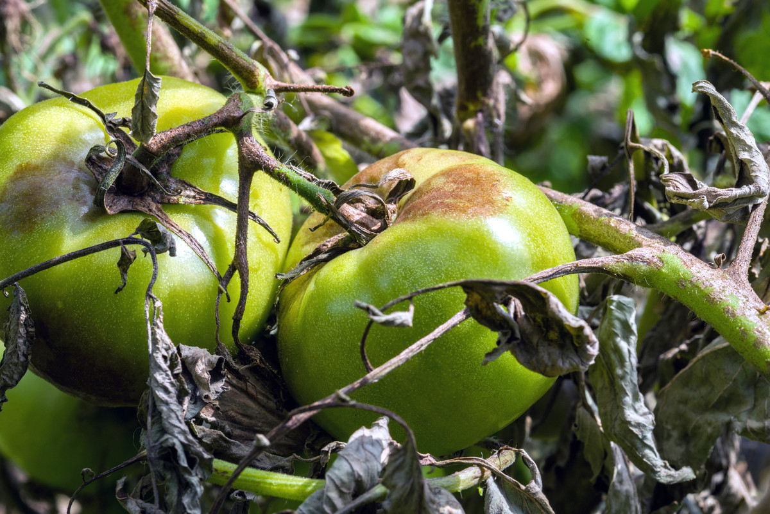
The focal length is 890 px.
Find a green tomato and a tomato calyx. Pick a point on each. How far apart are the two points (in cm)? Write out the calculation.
Green tomato: at (412, 259), depth ~ 21.1 cm
Tomato calyx: at (149, 177), depth ~ 22.7 cm
Offset in the image plane ~ 6.9 cm
Depth offset = 22.7 - 21.1 = 1.6 cm
Straight-line distance = sqrt(offset in the image plane**2 + depth offset**2) = sqrt(6.9**2 + 1.6**2) = 7.1 cm
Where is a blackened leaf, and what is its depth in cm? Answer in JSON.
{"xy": [626, 393], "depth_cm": 22.9}
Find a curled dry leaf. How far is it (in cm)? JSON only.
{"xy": [531, 326], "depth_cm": 19.5}
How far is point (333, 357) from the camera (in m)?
0.215
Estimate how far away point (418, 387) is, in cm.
20.9
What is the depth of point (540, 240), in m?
0.216
